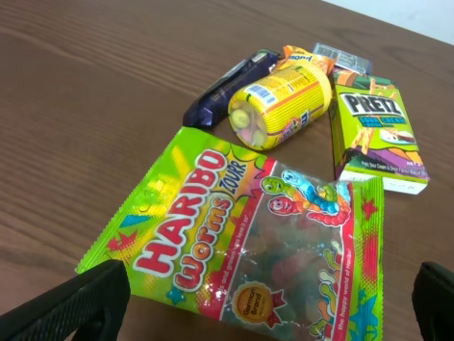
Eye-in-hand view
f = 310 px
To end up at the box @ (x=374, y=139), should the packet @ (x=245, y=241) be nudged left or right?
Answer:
right
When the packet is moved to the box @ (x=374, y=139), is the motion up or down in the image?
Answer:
up
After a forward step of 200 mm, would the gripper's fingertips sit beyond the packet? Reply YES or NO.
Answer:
YES
